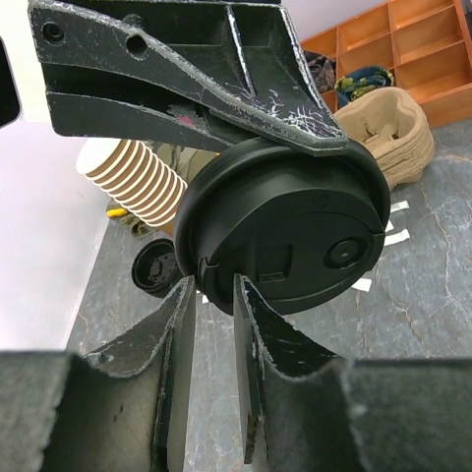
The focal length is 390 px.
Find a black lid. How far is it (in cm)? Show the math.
Pixel: (286, 236)
Opposite edges: (174, 226), (384, 226)
Apparent span = 384 - 174 = 210 px
Actual span ~ 7.8 cm
Distance = focal length * actual span / apparent span = 390 * 7.8 / 210 = 14.5 cm
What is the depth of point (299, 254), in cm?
14.4
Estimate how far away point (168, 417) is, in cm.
9.2
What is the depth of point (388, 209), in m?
0.148
